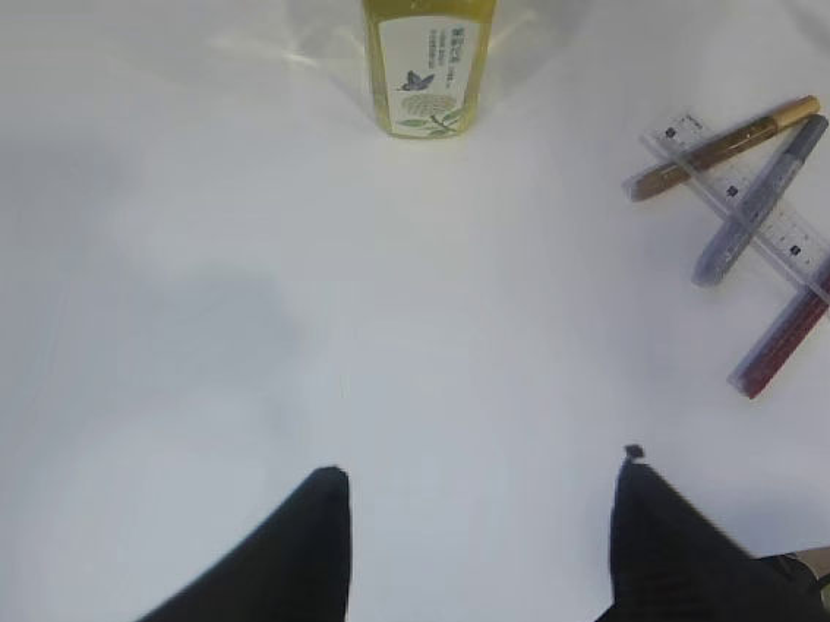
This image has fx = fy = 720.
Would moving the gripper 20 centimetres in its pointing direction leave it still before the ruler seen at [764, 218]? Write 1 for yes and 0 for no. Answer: 1
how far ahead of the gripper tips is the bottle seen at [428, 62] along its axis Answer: 26.0 centimetres
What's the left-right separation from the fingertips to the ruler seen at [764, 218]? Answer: right by 17.3 centimetres
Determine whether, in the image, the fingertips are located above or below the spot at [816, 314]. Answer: below
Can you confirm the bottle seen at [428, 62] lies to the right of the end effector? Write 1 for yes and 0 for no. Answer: 0
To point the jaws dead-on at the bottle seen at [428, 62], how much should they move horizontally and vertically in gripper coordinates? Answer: left by 2.3 centimetres / up by 6.7 centimetres
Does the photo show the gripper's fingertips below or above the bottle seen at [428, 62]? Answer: below
